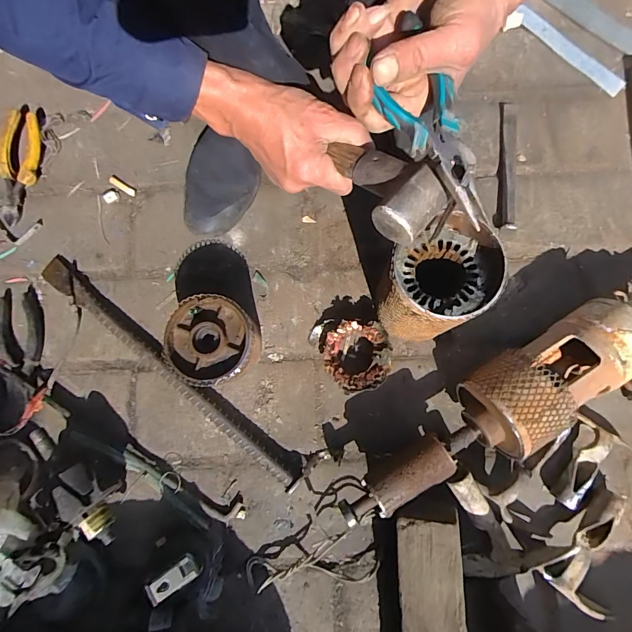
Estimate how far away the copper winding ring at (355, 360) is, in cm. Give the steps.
Opposite edges: (353, 320), (353, 393)
Physical size ≈ 9.3 cm
Size in the image = 393 - 320 = 73 px
Focal length ≈ 390 px
Distance = focal length · physical size / size in the image = 390 · 9.3 / 73 = 49.7 cm
